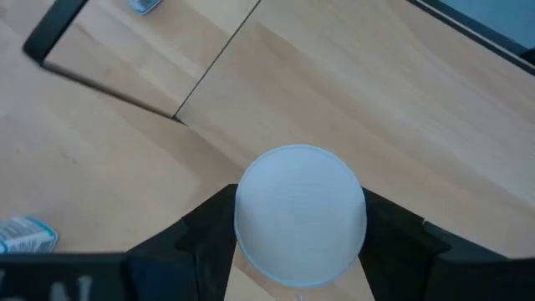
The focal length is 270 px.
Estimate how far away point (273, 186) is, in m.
0.09
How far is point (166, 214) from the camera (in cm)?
28.4
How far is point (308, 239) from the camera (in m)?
0.09
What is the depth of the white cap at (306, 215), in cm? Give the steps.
Actual span ~ 4.2 cm
Edges: (235, 215), (365, 215)
Span in the image = 365 - 235 = 130 px
Distance = focal length * actual span / span in the image = 270 * 4.2 / 130 = 8.7 cm
